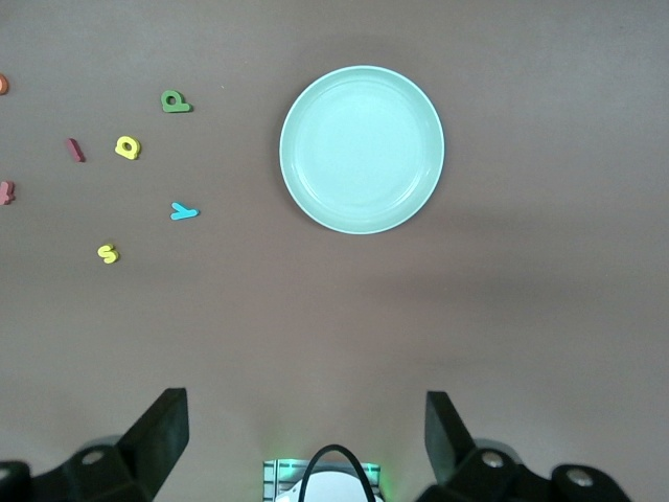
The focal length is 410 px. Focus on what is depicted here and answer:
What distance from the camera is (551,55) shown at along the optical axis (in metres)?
0.477

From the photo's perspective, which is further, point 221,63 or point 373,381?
point 373,381

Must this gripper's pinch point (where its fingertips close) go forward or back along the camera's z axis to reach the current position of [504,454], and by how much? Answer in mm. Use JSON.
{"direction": "back", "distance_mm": 58}

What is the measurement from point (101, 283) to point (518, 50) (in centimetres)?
62.1

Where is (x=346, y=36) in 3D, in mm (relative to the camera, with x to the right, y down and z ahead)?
(11, -251, 467)

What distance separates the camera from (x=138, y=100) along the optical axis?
1.593 feet

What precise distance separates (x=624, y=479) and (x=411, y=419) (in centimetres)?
40.1

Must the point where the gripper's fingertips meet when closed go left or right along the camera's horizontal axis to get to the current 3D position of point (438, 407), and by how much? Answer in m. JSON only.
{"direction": "right", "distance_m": 0.044}

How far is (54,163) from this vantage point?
1.666 ft

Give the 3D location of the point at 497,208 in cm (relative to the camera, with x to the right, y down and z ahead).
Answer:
(21.2, -5.8, 53.6)

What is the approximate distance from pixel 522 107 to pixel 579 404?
1.559 ft

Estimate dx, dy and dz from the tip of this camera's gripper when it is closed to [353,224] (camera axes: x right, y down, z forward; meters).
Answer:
(0.032, -0.096, 0.361)

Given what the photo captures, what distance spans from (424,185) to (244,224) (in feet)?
0.789

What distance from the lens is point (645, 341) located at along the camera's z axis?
1.986 feet

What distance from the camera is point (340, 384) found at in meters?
0.625

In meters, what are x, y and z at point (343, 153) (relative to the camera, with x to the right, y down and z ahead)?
(0.008, -0.124, 0.506)

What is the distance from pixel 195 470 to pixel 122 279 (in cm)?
35.6

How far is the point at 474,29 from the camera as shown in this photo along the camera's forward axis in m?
0.466

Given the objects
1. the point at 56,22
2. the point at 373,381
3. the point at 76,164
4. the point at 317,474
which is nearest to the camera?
the point at 56,22

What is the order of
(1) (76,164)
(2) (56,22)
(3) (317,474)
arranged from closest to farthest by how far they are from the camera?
(2) (56,22), (1) (76,164), (3) (317,474)

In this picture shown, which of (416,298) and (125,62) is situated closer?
(125,62)

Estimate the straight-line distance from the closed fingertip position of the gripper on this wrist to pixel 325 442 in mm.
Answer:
560

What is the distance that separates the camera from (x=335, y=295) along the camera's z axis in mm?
575

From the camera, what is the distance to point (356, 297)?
57.5 cm

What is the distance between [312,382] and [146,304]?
269mm

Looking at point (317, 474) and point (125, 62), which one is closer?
point (125, 62)

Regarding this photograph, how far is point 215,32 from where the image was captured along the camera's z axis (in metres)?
0.463
